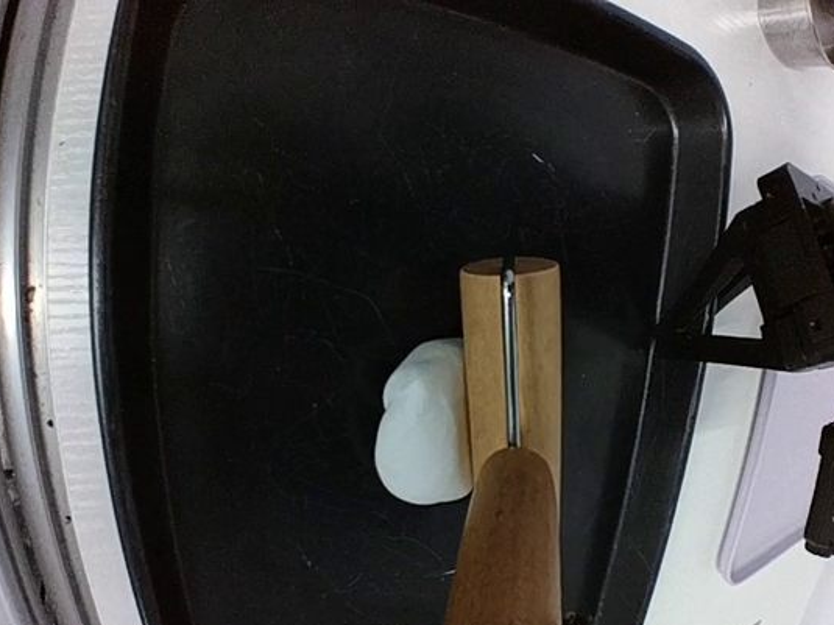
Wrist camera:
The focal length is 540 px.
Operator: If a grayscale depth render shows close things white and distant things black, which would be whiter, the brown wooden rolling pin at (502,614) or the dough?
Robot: The brown wooden rolling pin
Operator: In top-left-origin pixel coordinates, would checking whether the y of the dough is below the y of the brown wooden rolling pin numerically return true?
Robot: Yes
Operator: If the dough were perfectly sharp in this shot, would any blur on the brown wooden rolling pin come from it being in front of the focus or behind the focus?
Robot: In front of the focus
